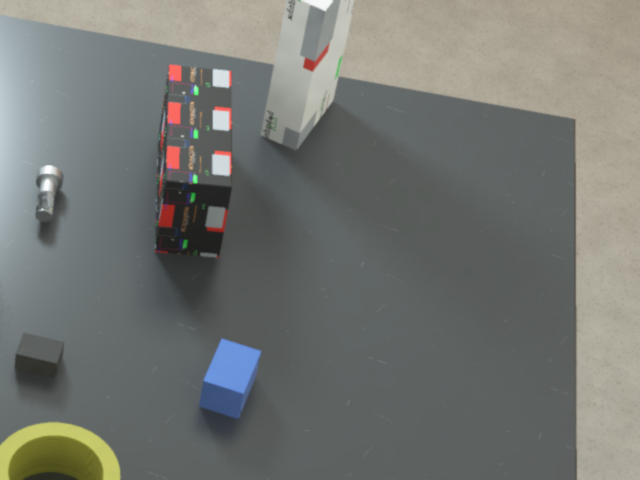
**What distance is the bolt at 47,191 from the camera at, in feet? Tell me briefly.**
The bolt at 47,191 is at a depth of 6.3 feet.

**When you look at this photo, can you tell me which of the two, the surface at 581,286 or the block at 39,355, is positioned farther away from the camera that took it? Use a full sentence.**
Ranking the surface at 581,286 and the block at 39,355 by depth, the farther comes out as the surface at 581,286.

**Where along the depth axis is the surface at 170,127, counting from the camera, in feet? Use a full sentence.**
From the lens, the surface at 170,127 is about 6.3 feet away.

**What's the z-distance of the box at 194,161 from the camera, in feet? Use a full sentence.**
As far as I can tell, the box at 194,161 is 6.2 feet from the camera.

**Say whether the surface at 401,7 is located less than 30 feet from the camera that shot this. Return a boolean.**
true

